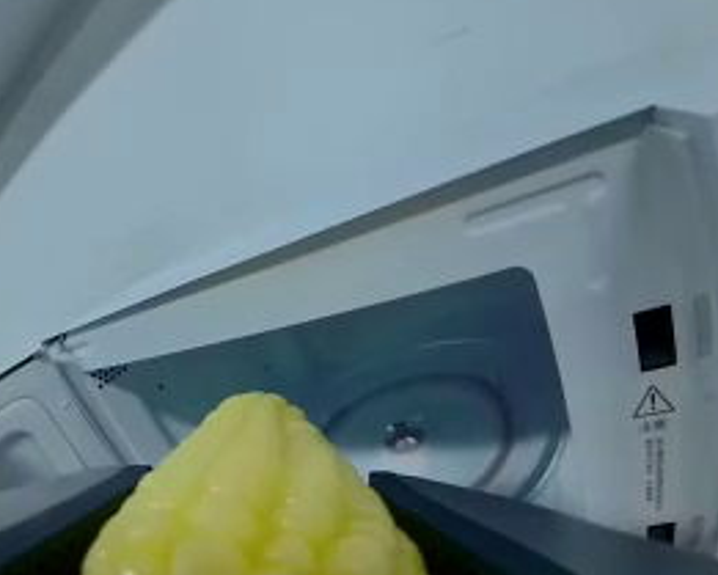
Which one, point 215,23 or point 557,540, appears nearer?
point 557,540

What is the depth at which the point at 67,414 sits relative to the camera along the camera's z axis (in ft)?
0.761

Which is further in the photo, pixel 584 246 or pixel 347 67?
pixel 347 67

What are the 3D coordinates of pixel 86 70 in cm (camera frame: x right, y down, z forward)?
(-46.6, -39.5, 58.1)

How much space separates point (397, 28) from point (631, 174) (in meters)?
0.406

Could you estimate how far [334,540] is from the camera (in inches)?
3.15

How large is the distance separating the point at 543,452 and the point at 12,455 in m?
0.356

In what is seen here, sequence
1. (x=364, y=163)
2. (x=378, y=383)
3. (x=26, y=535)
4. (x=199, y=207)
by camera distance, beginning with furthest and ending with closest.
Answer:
(x=199, y=207) > (x=364, y=163) > (x=378, y=383) > (x=26, y=535)

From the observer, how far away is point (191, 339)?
19.2 centimetres

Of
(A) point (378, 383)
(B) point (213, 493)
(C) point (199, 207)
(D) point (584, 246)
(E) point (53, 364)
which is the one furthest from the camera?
(C) point (199, 207)

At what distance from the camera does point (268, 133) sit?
1.719 ft

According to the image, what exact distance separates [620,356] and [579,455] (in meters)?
0.047

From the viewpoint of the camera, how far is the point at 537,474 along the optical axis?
264 millimetres

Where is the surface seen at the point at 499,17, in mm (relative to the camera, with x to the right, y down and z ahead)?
(155, -273, 388)

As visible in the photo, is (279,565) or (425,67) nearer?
(279,565)

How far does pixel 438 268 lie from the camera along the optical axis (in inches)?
5.43

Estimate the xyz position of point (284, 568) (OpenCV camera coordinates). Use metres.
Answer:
(-0.012, 0.054, 0.071)

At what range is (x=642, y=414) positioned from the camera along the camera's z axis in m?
0.136

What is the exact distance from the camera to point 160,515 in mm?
74

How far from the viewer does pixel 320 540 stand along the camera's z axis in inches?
3.09

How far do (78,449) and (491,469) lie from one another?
291mm

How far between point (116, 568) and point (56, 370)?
0.231 meters

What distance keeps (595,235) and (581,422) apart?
7.0cm
